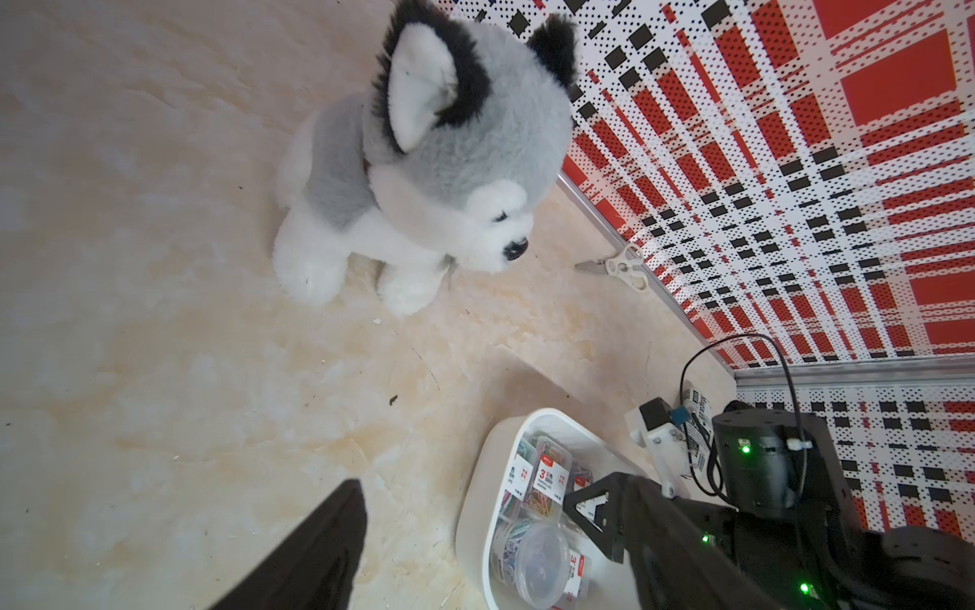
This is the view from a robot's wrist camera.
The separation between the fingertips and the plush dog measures 12.7 centimeters.
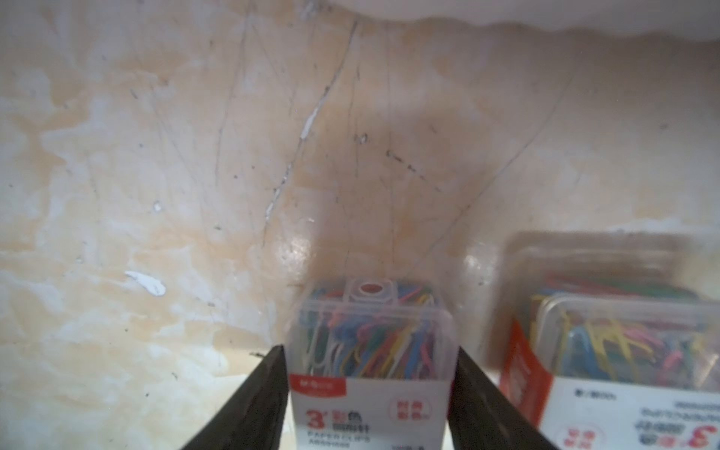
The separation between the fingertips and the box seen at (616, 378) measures 7.6 centimeters.
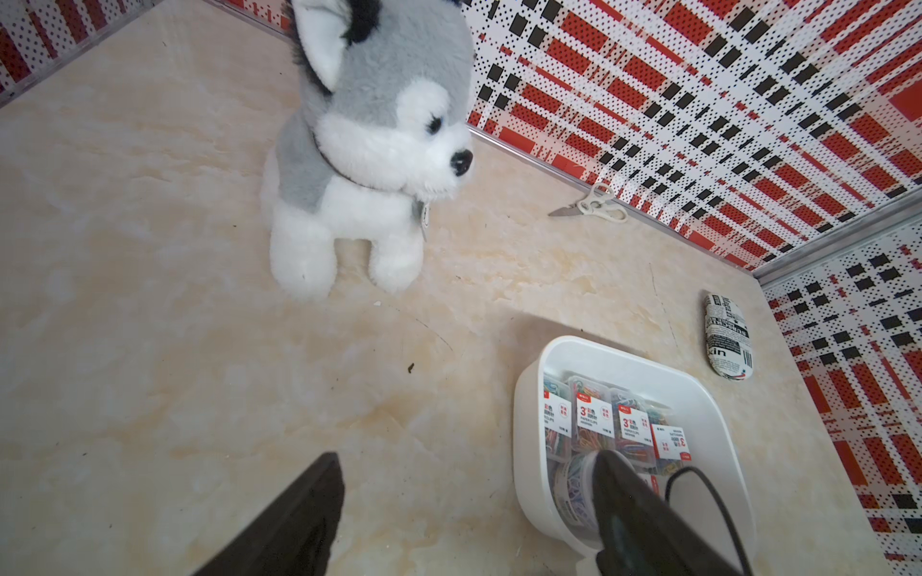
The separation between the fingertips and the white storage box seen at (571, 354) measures 25.0 centimeters.
